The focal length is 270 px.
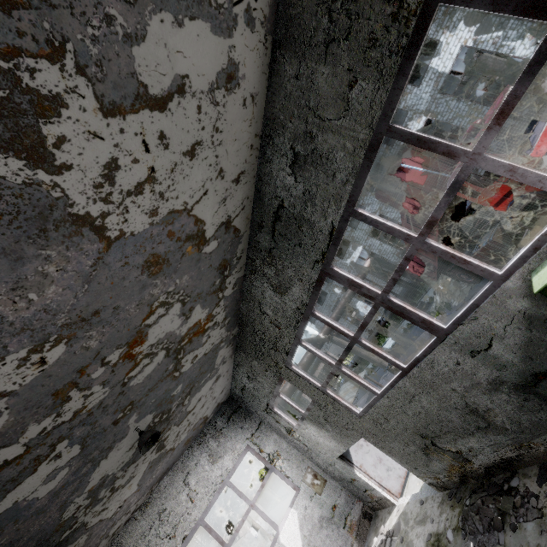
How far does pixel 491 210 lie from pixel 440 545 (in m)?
11.5

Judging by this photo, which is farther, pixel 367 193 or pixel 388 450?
pixel 367 193

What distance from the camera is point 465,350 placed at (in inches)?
184

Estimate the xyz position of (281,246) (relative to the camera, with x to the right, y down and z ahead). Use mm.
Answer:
(172, -569, 5777)

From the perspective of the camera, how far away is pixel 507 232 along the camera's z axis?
9570 millimetres

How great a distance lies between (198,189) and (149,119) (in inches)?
48.4

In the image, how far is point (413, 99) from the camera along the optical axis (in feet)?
72.0

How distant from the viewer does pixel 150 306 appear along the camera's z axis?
4.45 m

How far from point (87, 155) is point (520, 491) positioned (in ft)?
28.0

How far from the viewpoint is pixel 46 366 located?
333cm

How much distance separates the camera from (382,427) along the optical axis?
712 centimetres

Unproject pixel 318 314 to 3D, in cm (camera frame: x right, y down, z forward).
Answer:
(104, 94, 635)

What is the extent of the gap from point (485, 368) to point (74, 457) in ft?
23.7

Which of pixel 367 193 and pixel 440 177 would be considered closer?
pixel 440 177

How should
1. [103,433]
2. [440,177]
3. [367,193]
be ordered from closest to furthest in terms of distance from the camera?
[103,433]
[440,177]
[367,193]

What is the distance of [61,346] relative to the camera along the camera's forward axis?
11.1 ft

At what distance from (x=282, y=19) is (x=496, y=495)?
9.03 metres

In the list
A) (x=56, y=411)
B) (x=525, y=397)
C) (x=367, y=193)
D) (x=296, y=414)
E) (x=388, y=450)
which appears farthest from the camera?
(x=296, y=414)

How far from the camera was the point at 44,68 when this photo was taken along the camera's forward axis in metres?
2.04

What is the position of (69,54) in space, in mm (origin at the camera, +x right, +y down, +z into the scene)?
(-1577, -1695, 2115)

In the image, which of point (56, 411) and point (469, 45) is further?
point (469, 45)

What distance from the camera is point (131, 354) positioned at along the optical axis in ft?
15.2

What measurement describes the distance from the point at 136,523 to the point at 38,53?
12.2 m
